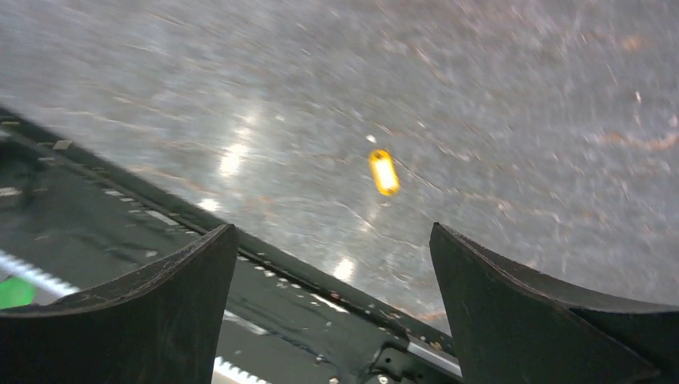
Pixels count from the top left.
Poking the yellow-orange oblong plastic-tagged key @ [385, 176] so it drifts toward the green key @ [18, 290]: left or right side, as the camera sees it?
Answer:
Right.
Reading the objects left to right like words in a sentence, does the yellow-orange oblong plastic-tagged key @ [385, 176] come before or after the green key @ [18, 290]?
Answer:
After.
